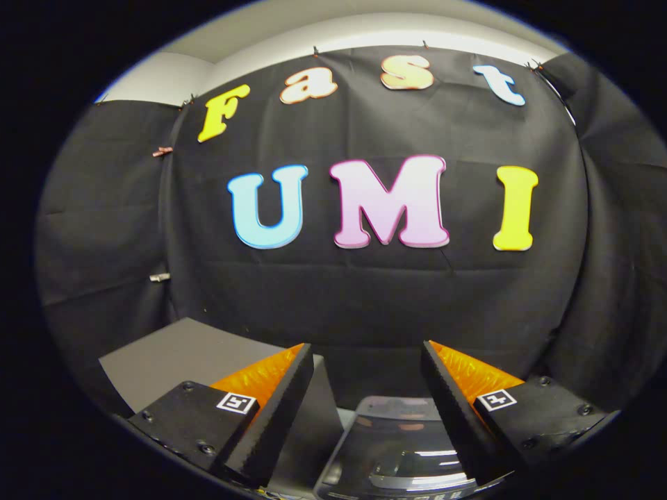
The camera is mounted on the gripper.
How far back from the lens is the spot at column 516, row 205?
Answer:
Roughly 0.527 m from the viewpoint.
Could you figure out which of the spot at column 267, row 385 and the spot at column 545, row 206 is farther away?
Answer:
The farther one is the spot at column 545, row 206.
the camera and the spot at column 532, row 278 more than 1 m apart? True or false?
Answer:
false
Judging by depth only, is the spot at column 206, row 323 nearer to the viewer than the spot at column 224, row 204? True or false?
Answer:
false
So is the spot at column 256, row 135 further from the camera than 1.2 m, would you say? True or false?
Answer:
false
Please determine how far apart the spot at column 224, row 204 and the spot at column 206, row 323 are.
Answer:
Best guess: 0.705 m.
